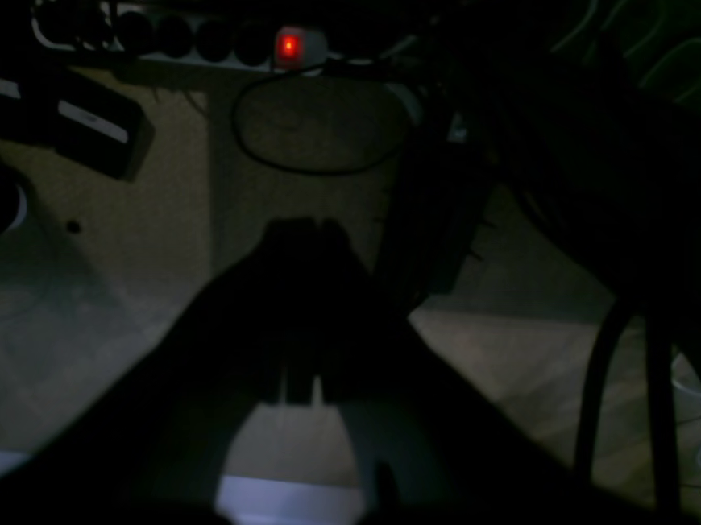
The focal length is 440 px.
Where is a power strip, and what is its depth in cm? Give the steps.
Pixel: (188, 37)
Edge pixels: (32, 18), (327, 51)
Size in the image = √((327 − 32)² + (51 − 18)²) = 297 px
Actual size ≈ 32.4 cm
Depth = focal length × actual size ÷ size in the image = 440 × 32.4 ÷ 297 = 48.0 cm
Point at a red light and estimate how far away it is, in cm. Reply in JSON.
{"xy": [289, 44], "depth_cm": 47.7}
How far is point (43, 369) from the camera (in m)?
0.945
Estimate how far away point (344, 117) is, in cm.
61.0
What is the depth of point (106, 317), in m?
0.843
